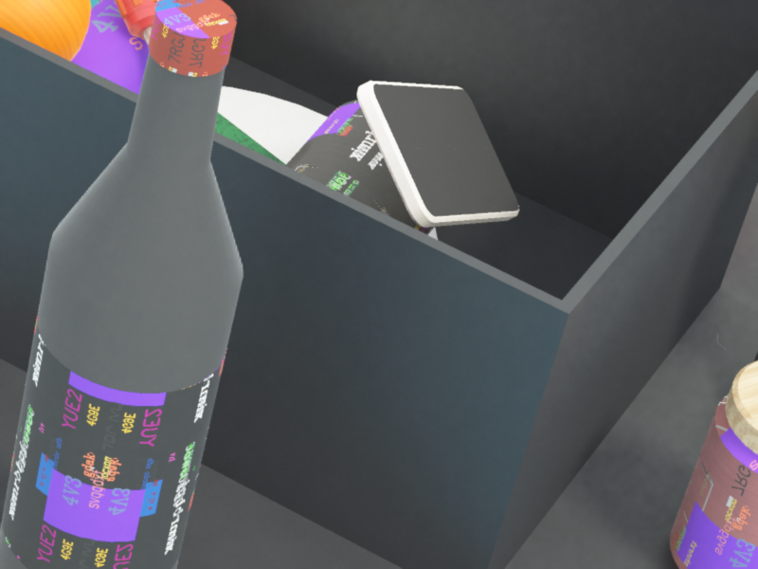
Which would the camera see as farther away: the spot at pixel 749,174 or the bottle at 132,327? the spot at pixel 749,174
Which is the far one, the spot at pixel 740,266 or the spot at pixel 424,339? the spot at pixel 740,266
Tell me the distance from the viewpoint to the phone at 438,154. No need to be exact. around 4 feet
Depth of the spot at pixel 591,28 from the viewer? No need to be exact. around 5 feet
